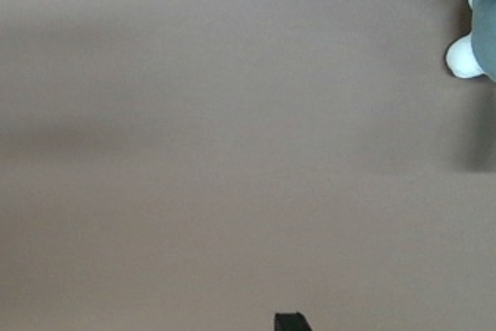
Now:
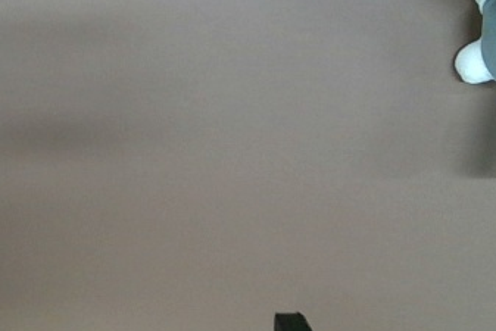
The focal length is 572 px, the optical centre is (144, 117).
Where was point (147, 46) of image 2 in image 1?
[139, 46]
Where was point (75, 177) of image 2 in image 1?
[70, 178]
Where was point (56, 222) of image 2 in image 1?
[52, 223]
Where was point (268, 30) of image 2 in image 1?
[259, 28]
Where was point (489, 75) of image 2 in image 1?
[480, 70]
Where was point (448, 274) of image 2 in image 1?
[444, 269]
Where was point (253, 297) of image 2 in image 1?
[250, 295]
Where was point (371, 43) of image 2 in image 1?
[362, 39]
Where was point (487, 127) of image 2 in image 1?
[480, 121]
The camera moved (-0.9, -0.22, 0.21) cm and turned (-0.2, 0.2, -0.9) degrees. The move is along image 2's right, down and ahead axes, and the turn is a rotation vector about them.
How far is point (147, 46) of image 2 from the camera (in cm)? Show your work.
Match in image 1: (139, 46)
Lens distortion: small
Without the rotation = (139, 46) rotated by (0.2, -0.2, 0.9) degrees = (138, 44)
Disparity in x = 138 - 147 = -9 px, too small to triangulate
Estimated depth: about 56.6 cm
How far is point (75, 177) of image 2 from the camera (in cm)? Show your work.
Match in image 1: (70, 178)
Lens distortion: small
Without the rotation = (70, 178) rotated by (0.2, -0.2, 0.9) degrees = (67, 175)
Disparity in x = 67 - 75 = -8 px, too small to triangulate
Estimated depth: about 60.8 cm
